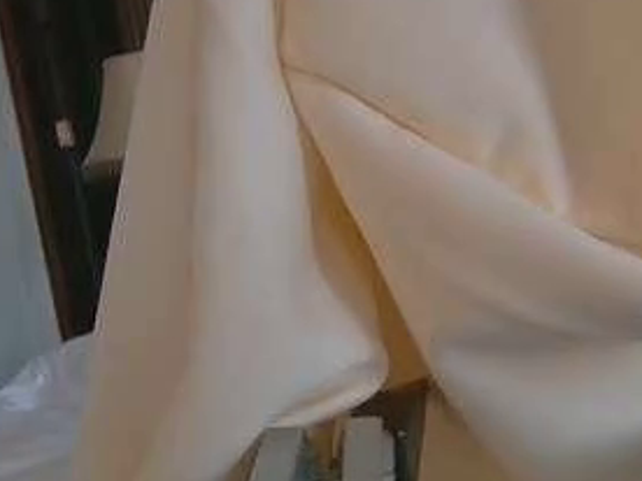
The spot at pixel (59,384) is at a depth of 63 in.
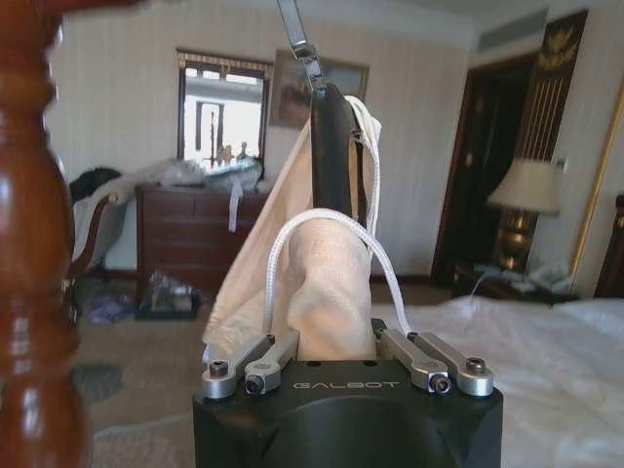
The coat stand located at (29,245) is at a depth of 12 in.
